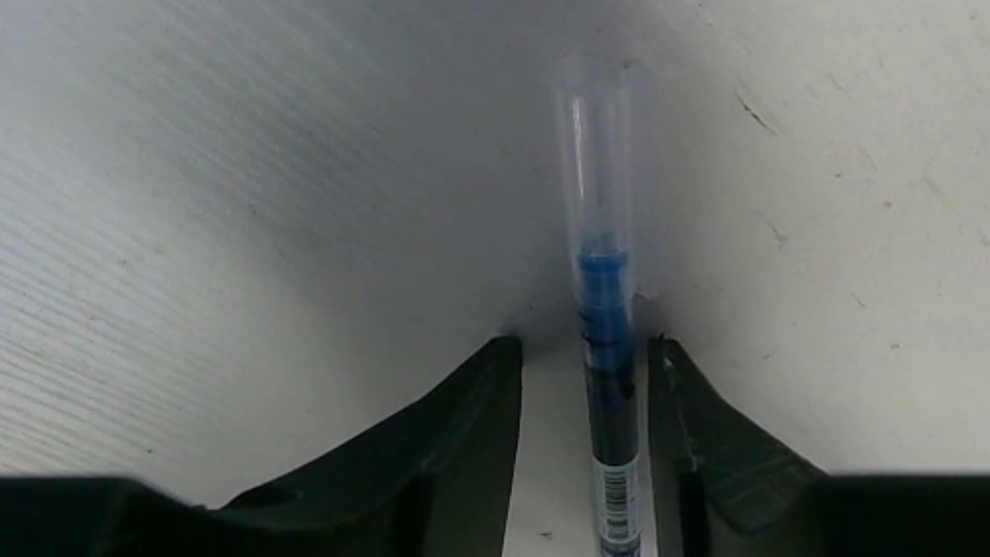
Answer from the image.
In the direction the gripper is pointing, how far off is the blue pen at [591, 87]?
0.5 in

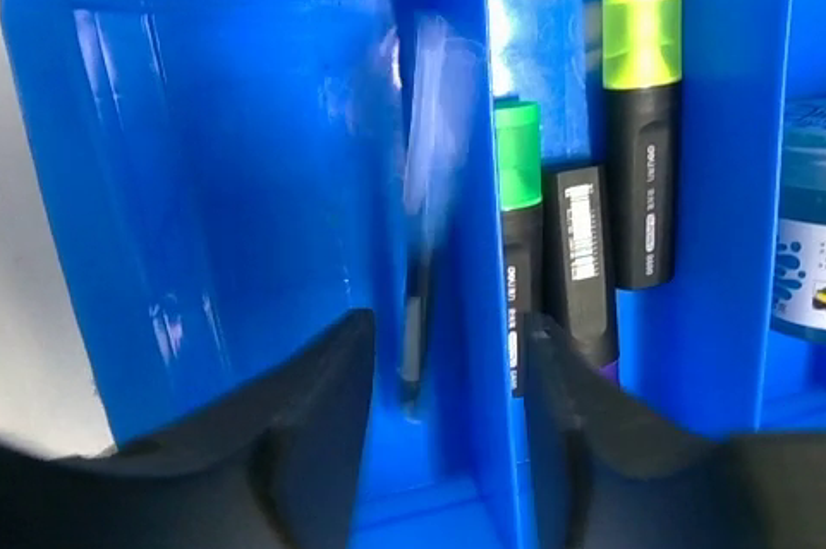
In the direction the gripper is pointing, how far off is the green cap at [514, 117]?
3.1 in

